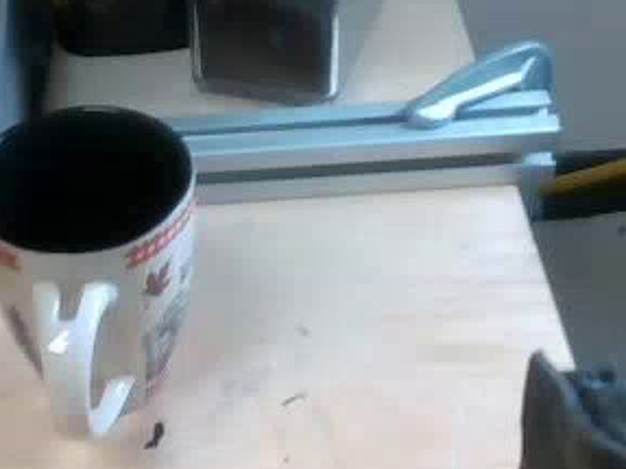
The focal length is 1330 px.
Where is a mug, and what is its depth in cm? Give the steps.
Location: (81, 195)
Endpoints: (53, 112), (148, 397)
Apparent size = sqrt((148 - 53)**2 + (397 - 112)**2) = 300 px
Real size ~ 11.5 cm
Depth = focal length * real size / apparent size = 1330 * 11.5 / 300 = 51.0 cm
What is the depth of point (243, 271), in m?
0.584
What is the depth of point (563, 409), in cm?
10.0
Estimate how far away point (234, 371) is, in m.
0.538
